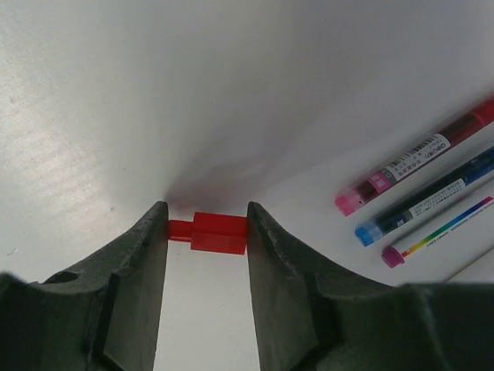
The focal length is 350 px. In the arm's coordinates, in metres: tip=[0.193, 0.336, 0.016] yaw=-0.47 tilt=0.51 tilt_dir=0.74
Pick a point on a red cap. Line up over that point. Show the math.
Red cap: at (212, 232)
Where the gripper would land: (208, 207)
Error right in the picture ≈ 0.000 m
Error up in the picture ≈ -0.004 m
Picture right, in the arm's axes = (cos(yaw), sin(yaw)) = (cos(-0.47), sin(-0.47)) = (0.892, -0.453)
Picture up, in the arm's axes = (-sin(yaw), cos(yaw)) = (0.453, 0.892)
Move = error right × picture right + error up × picture up = 0.000 × (0.892, -0.453) + (-0.004) × (0.453, 0.892) = (-0.002, -0.004) m
Goal = tip + move = (0.193, 0.336) + (-0.002, -0.004) = (0.191, 0.332) m
Length of the move = √((-0.002)² + (-0.004)²) = 0.004 m
Lined up before the move (within 0.02 m)? 0.004 < 0.02, so yes
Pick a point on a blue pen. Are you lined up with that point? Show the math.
Blue pen: at (451, 185)
Where the gripper would land: (208, 207)
Error right in the picture ≈ 0.125 m
Error up in the picture ≈ -0.001 m
Picture right, in the arm's axes = (cos(yaw), sin(yaw)) = (cos(-0.47), sin(-0.47)) = (0.892, -0.453)
Picture up, in the arm's axes = (-sin(yaw), cos(yaw)) = (0.453, 0.892)
Move = error right × picture right + error up × picture up = 0.125 × (0.892, -0.453) + (-0.001) × (0.453, 0.892) = (0.111, -0.058) m
Goal = tip + move = (0.193, 0.336) + (0.111, -0.058) = (0.304, 0.278) m
Length of the move = √(0.111² + (-0.058)²) = 0.125 m
Lined up (within 0.02 m)? 0.125 ≥ 0.02, so no
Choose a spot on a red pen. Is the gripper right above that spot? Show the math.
Red pen: at (353, 198)
Where the gripper would land: (208, 207)
Error right in the picture ≈ 0.072 m
Error up in the picture ≈ -0.005 m (measured in the arm's xy plane; from this camera angle, the point appears above the landing spot)
Picture right, in the arm's axes = (cos(yaw), sin(yaw)) = (cos(-0.47), sin(-0.47)) = (0.892, -0.453)
Picture up, in the arm's axes = (-sin(yaw), cos(yaw)) = (0.453, 0.892)
Move = error right × picture right + error up × picture up = 0.072 × (0.892, -0.453) + (-0.005) × (0.453, 0.892) = (0.062, -0.037) m
Goal = tip + move = (0.193, 0.336) + (0.062, -0.037) = (0.255, 0.299) m
Length of the move = √(0.062² + (-0.037)²) = 0.072 m
Lined up (within 0.02 m)? 0.072 ≥ 0.02, so no
